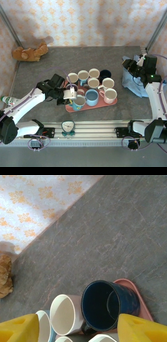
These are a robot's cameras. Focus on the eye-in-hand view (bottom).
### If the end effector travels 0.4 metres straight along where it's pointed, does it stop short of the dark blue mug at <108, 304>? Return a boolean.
False

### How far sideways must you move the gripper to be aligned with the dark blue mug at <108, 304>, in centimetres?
I'd say 6.8 centimetres right.

